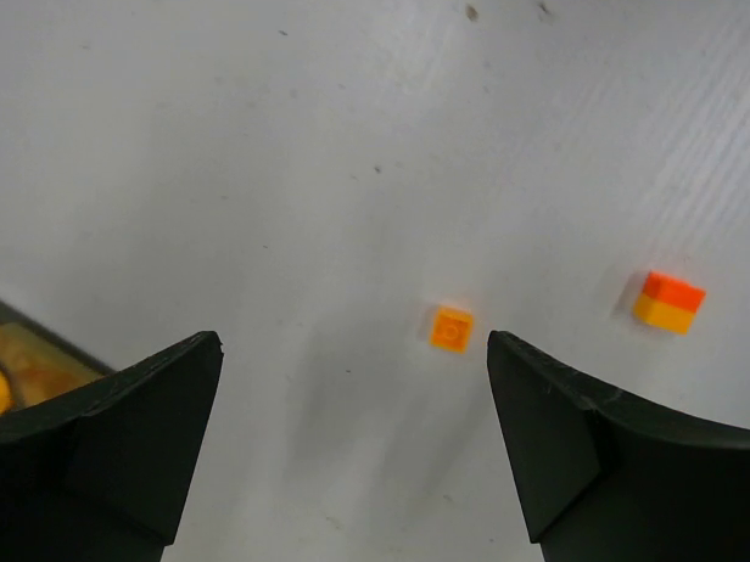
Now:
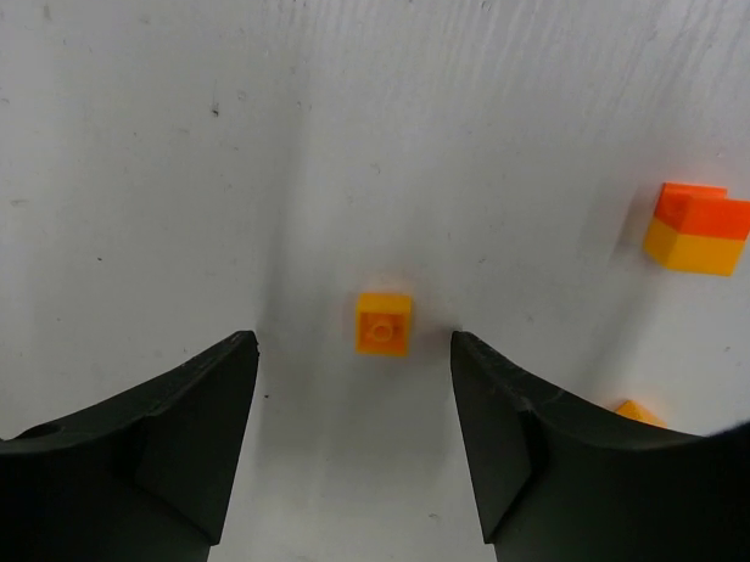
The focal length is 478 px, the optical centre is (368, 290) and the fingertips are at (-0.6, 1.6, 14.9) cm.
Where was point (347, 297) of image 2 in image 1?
[430, 306]
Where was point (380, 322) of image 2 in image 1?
[451, 325]
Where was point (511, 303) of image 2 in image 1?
[540, 332]
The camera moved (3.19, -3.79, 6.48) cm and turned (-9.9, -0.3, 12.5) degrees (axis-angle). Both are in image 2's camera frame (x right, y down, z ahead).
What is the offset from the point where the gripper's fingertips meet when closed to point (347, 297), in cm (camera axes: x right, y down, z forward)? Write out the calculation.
In image 1: (430, 306)
Lens distortion: small
Without the rotation = (430, 306) rotated by (9.9, 0.3, -12.5) degrees = (426, 209)
Disparity in y = 209 - 297 = -88 px
Pixels from centre = 209 - 290 = -81 px
Depth = (focal length · move down - pixels from centre · move ahead) / disparity = (478 · (-3.79) - (-81) · 6.48) / (-88) = (-1811.62 - (-524.88)) / (-88) = -1286.74 / (-88) = 14.6 cm
Right of the camera = (x - centre x) · depth / focal length = (347 - 368) · 14.6 / 478 = -0.6 cm
Down from the camera = (y - centre y) · depth / focal length = (297 - 290) · 14.6 / 478 = 0.2 cm
Offset = (right, down, depth) - fingertips = (-0.6, 0.2, 14.6) - (-0.6, 1.6, 14.9) = (0.0, -1.4, -0.3) cm
Is that point where the fingertips would close? maybe
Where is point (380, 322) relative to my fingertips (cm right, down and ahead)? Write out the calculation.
In image 1: (451, 325)
Lens distortion: small
Without the rotation = (451, 325) rotated by (9.9, 0.3, -12.5) degrees = (451, 224)
Disparity in y = 224 - 322 = -98 px
Pixels from centre = 224 - 290 = -66 px
Depth = (focal length · move down - pixels from centre · move ahead) / disparity = (478 · (-3.79) - (-66) · 6.48) / (-98) = (-1811.62 - (-427.68)) / (-98) = -1383.94 / (-98) = 14.1 cm
Right of the camera = (x - centre x) · depth / focal length = (380 - 368) · 14.1 / 478 = 0.4 cm
Down from the camera = (y - centre y) · depth / focal length = (322 - 290) · 14.1 / 478 = 0.9 cm
Offset = (right, down, depth) - fingertips = (0.4, 0.9, 14.1) - (-0.6, 1.6, 14.9) = (1.0, -0.7, -0.8) cm
Is that point where the fingertips would close? maybe
